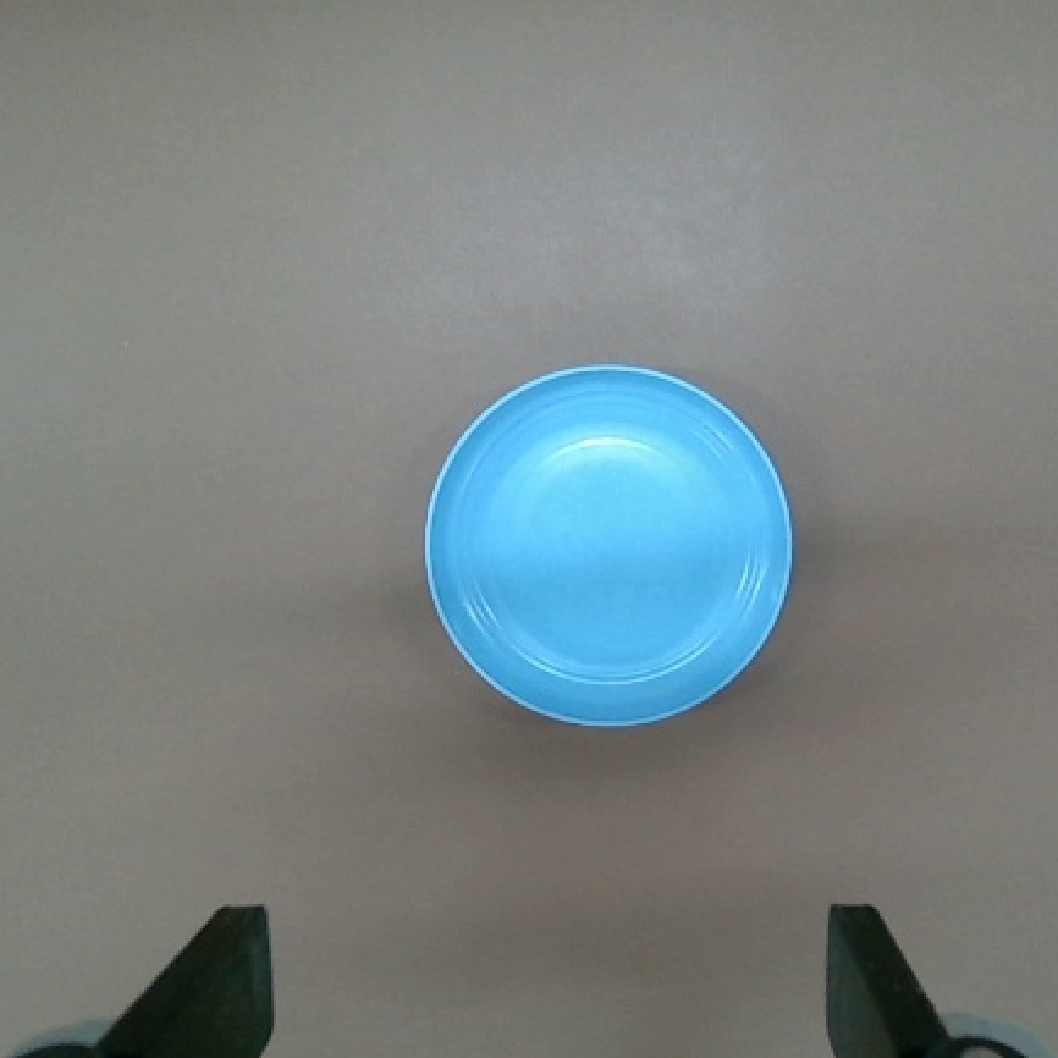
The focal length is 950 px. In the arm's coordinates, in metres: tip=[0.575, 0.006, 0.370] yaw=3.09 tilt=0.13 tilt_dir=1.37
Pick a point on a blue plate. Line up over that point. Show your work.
Blue plate: at (609, 546)
Spot straight below the gripper: (604, 537)
Error right in the picture ≈ 0.003 m
Error up in the picture ≈ -0.005 m
Picture right, in the arm's axes = (cos(yaw), sin(yaw)) = (cos(3.09), sin(3.09)) = (-0.999, 0.052)
Picture up, in the arm's axes = (-sin(yaw), cos(yaw)) = (-0.052, -0.999)
Move = error right · picture right + error up · picture up = 0.003 · (-0.999, 0.052) + (-0.005) · (-0.052, -0.999) = (-0.003, 0.005) m
Goal = tip + move = (0.575, 0.006) + (-0.003, 0.005) = (0.572, 0.011) m
Distance to move = √((-0.003)² + 0.005²) = 0.006 m
Lined up before the move (within 0.02 m)? 0.006 < 0.02, so yes
